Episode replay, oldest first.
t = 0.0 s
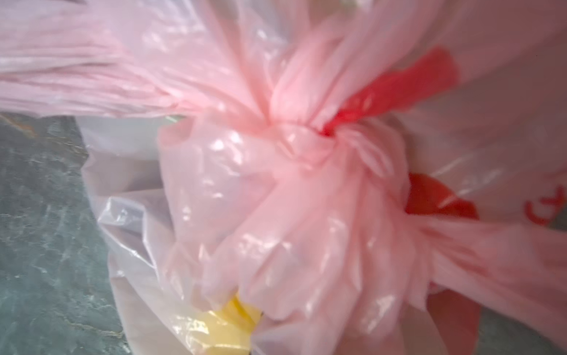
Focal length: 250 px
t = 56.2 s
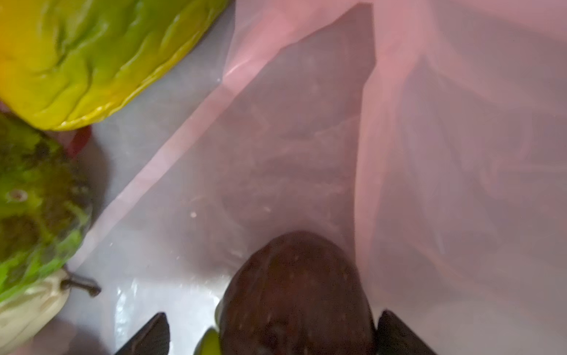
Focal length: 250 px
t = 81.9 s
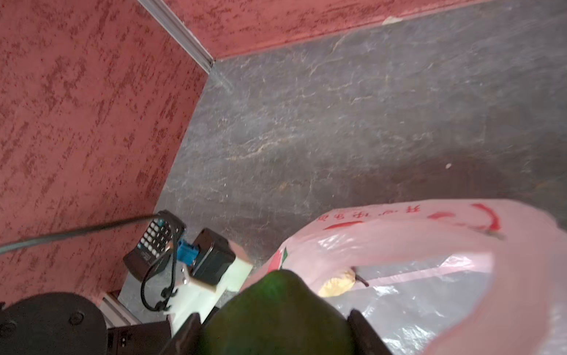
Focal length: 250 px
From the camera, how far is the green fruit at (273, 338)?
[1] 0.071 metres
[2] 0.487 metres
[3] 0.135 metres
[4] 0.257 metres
1
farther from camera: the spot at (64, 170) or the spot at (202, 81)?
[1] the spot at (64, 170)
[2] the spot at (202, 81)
2
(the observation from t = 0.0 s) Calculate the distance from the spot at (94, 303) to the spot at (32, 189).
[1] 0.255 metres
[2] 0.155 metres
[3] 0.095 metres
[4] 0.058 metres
3
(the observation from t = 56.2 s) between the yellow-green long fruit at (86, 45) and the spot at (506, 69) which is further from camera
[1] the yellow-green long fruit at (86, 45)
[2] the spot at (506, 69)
2
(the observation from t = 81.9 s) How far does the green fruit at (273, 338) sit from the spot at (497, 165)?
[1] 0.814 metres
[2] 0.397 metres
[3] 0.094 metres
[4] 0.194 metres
2
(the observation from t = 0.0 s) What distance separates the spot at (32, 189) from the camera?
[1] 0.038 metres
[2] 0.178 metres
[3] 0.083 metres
2
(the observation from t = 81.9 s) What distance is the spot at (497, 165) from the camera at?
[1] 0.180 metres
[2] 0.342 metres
2
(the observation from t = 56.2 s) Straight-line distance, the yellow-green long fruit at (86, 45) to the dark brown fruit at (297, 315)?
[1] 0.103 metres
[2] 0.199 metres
1
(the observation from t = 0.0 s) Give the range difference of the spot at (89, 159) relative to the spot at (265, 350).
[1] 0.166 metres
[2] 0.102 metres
2
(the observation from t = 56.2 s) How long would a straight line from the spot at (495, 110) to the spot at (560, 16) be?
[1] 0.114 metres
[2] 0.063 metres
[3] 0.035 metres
3
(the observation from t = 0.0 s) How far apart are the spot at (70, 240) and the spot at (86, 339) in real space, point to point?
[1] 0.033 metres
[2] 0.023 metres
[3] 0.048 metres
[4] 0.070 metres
4
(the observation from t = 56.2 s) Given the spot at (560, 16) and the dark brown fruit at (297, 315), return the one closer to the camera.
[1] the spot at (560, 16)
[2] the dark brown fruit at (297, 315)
2
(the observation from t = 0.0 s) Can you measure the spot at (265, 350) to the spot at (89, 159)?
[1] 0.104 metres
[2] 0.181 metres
2
